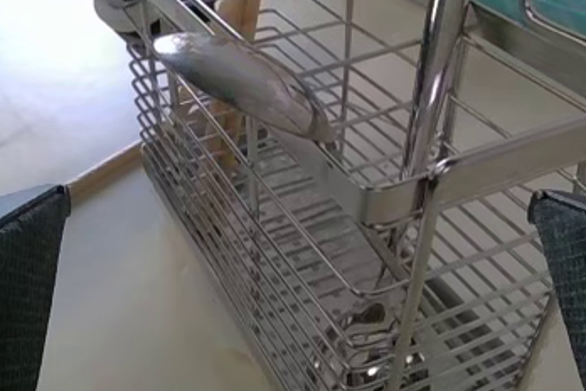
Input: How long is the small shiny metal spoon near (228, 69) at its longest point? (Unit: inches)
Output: 1.8
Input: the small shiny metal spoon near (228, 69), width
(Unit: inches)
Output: 0.6
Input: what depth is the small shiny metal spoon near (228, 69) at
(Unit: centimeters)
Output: 16.0
